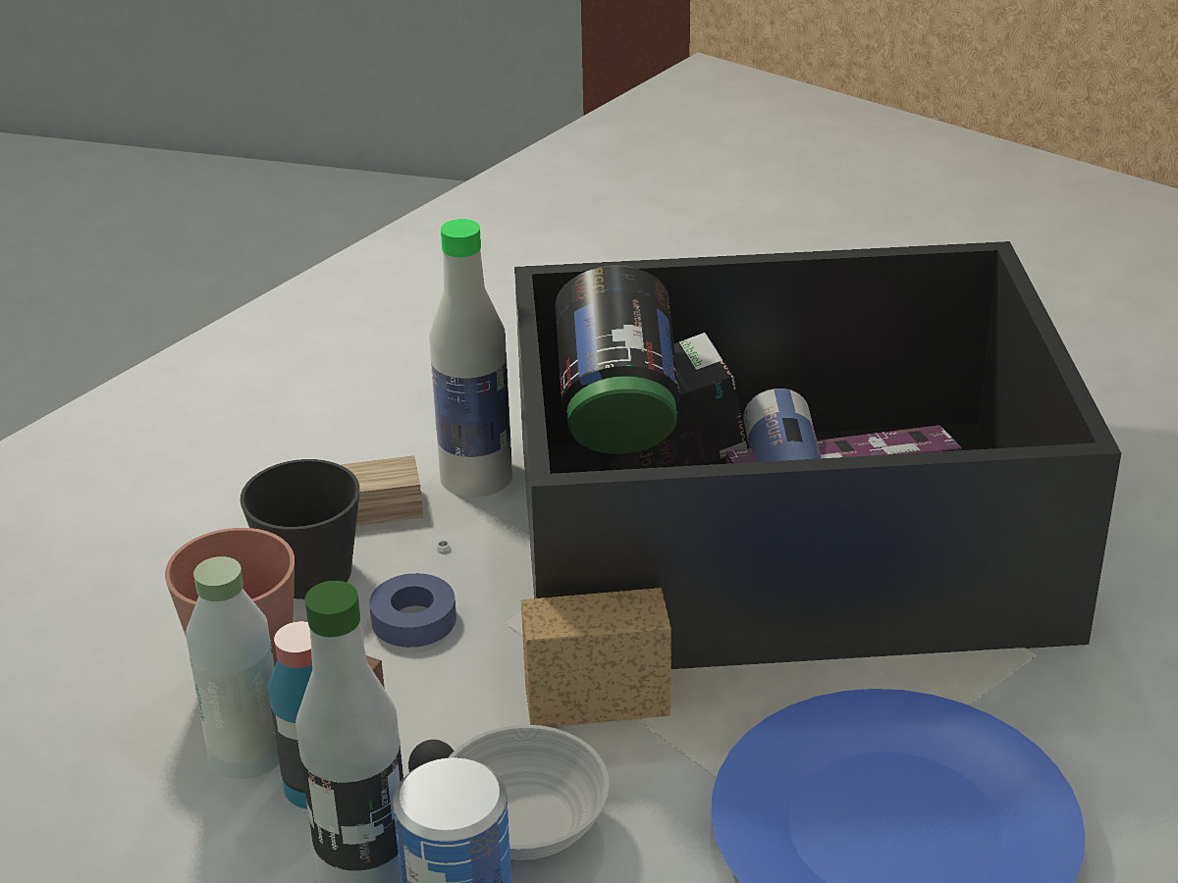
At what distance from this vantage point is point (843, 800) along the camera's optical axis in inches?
49.33

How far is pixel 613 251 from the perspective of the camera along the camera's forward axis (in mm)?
1883

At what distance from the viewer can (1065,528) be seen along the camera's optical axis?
1321 mm

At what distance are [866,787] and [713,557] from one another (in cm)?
18.6

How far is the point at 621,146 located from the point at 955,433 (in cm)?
63.0

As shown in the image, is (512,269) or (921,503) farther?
(512,269)

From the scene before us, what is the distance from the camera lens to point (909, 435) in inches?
59.49

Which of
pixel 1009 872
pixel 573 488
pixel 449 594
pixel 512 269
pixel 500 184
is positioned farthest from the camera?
pixel 500 184

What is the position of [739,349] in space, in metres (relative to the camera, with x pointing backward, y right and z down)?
(-1.558, 0.123, -0.075)

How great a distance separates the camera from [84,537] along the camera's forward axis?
4.966ft

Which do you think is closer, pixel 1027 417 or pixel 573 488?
pixel 573 488

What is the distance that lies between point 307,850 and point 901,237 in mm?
950

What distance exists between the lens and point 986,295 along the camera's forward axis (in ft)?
5.071

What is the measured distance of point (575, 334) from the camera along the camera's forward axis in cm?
140.7

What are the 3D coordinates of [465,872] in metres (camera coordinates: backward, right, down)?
(-1.094, -0.071, 0.248)

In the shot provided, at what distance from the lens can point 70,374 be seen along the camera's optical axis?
3.341 metres

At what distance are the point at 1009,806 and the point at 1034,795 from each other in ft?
0.060
